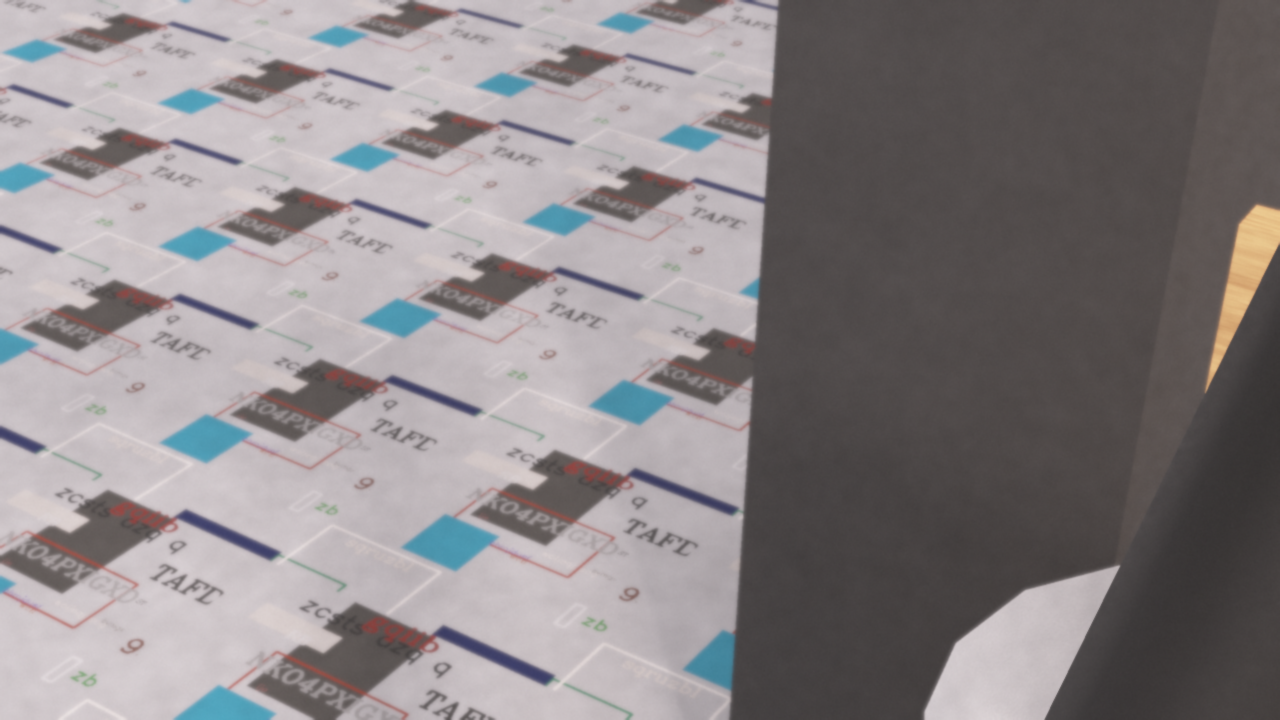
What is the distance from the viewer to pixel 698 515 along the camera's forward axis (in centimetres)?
216.1

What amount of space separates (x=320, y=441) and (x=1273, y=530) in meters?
1.983

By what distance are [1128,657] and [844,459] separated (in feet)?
3.597

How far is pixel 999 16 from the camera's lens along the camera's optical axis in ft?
4.106

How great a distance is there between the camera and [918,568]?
147.3 centimetres

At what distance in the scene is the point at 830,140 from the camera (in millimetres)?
1360

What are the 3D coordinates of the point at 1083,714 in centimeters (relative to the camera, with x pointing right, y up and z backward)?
(8.6, -6.9, -38.7)

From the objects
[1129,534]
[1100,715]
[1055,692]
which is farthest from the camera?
[1129,534]

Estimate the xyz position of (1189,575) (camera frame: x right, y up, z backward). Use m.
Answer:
(0.099, -0.039, -0.360)

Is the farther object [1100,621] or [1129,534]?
[1129,534]

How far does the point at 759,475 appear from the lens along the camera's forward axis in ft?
4.992

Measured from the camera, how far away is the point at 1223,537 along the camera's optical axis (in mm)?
352

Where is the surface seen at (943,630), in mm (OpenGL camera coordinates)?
(227, -202, -1484)

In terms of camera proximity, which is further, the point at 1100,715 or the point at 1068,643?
the point at 1068,643

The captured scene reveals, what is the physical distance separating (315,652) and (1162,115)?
1.056 m

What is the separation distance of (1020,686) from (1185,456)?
7.9cm

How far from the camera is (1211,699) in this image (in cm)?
35.8

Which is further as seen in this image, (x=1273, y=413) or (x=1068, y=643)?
(x=1068, y=643)

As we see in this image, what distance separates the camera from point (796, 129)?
137.1 cm

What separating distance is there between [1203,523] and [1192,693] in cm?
3.1

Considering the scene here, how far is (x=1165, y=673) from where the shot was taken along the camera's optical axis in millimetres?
365

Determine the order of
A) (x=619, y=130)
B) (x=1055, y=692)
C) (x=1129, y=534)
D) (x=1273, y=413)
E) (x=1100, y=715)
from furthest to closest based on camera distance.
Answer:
(x=619, y=130)
(x=1129, y=534)
(x=1055, y=692)
(x=1100, y=715)
(x=1273, y=413)

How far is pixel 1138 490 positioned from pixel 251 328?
1398mm
